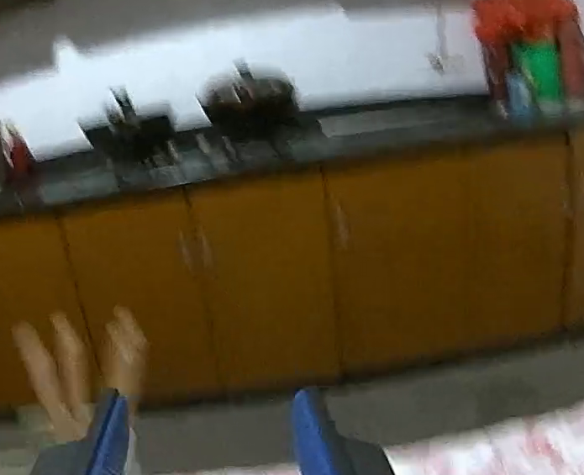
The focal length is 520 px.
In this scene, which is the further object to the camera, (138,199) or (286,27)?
(286,27)

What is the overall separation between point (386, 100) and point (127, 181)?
105.4 centimetres

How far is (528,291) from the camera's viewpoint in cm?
157.5

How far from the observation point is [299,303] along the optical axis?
1.52 meters

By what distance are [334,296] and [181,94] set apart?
3.139 feet

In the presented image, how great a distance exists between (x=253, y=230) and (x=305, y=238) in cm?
14.9

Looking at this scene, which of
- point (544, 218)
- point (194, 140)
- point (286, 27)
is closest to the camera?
point (544, 218)

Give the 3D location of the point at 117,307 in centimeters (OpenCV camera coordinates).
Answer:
(-51.8, 20.6, 146.5)

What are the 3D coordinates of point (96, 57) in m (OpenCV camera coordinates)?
(-0.725, -0.705, 1.797)

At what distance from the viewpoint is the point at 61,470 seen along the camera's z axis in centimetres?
8.7

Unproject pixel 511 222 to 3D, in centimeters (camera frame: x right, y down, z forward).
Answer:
(68.3, -5.5, 150.3)

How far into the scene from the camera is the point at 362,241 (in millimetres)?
1479

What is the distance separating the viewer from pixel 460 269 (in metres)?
1.53

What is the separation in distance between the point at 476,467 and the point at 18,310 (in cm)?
144.5

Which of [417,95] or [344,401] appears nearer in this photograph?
[344,401]

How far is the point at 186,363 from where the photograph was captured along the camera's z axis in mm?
1537

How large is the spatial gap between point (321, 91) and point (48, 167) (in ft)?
3.62

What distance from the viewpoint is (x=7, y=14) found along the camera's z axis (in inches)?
67.11

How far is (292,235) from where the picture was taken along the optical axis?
145.7cm

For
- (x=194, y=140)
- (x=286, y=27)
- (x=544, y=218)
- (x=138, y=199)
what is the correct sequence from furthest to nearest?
(x=286, y=27) > (x=194, y=140) > (x=544, y=218) > (x=138, y=199)

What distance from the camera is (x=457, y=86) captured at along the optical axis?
194.8cm

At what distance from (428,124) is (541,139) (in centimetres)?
38.6

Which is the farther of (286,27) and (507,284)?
(286,27)
